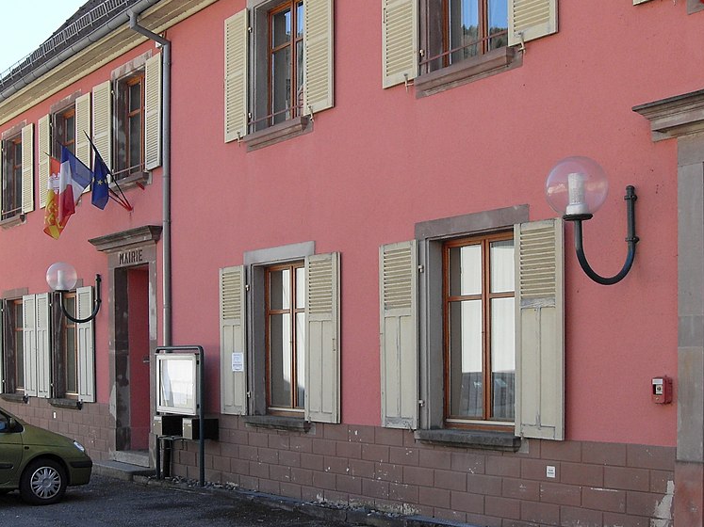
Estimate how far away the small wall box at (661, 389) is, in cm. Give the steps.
Endpoints: (663, 376), (663, 404)
True span ≈ 19.4 cm
Span in pixels = 404 - 376 = 28 px
Focal length ≈ 1340 px
Depth = focal length · true span / span in pixels = 1340 · 19.4 / 28 = 928.4 cm
